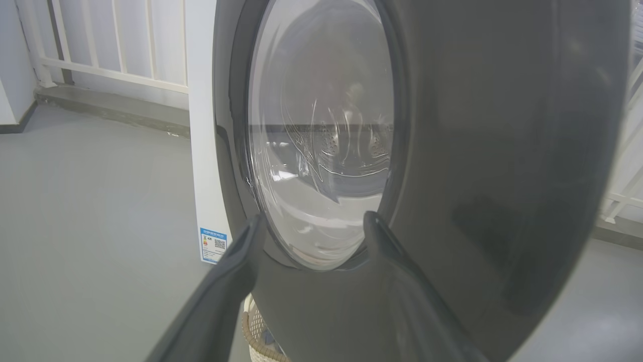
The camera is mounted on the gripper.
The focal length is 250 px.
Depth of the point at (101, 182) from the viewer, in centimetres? 87.6 cm from the camera.
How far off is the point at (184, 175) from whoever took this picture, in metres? About 1.025 m.
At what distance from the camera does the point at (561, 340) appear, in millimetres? About 670 mm from the camera.
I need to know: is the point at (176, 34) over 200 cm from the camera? no
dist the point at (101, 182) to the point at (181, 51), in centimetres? Around 75.2 cm.
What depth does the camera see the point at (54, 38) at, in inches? About 47.1 in from the camera.
